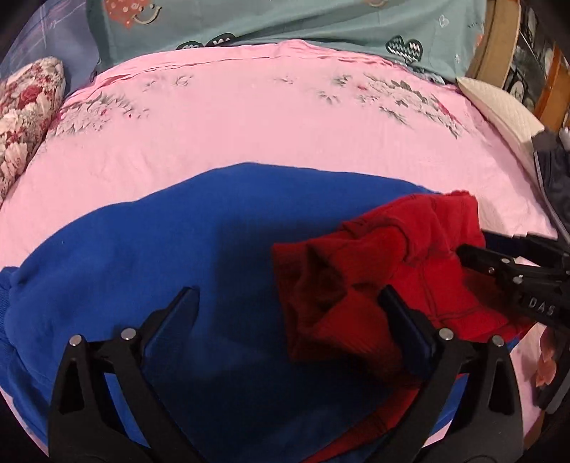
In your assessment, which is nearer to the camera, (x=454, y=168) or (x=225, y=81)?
(x=454, y=168)

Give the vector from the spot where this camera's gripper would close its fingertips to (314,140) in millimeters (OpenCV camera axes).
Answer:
(30, -119, 71)

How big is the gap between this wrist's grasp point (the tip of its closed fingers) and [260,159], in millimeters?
106

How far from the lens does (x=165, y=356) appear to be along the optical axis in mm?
62

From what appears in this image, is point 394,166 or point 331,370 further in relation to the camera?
point 394,166

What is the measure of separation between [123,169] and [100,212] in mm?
70

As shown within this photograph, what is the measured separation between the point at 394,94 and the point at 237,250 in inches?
15.94

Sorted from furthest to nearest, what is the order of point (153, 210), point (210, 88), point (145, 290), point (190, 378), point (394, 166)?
1. point (210, 88)
2. point (394, 166)
3. point (153, 210)
4. point (145, 290)
5. point (190, 378)

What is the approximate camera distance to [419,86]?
39.2 cm

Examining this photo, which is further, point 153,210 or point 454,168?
point 454,168

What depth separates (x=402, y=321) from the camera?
0.072m

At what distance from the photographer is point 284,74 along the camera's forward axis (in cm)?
30.1

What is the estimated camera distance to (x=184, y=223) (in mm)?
119

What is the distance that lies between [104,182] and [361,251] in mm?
228

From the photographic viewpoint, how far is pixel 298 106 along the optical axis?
239 millimetres

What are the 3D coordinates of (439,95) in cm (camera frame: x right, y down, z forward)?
(42.9, -36.4, 40.8)

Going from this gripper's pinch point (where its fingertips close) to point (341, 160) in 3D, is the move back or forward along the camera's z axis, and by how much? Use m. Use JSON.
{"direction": "forward", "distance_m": 0.057}

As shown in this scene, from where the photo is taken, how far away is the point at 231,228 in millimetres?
120

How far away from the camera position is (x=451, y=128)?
0.288m

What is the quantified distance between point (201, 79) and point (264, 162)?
9.59 inches

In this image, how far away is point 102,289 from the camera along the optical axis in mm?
92

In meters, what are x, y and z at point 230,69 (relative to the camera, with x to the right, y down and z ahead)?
(-0.094, -0.273, 0.302)

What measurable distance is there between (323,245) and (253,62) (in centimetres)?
40.8

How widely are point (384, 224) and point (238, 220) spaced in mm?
77

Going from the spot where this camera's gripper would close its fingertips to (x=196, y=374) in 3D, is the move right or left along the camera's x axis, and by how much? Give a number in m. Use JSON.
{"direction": "left", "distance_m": 0.040}

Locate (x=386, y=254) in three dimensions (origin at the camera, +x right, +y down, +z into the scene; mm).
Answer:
(43, 12, 85)

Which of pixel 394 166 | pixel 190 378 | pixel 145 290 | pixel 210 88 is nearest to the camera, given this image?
pixel 190 378
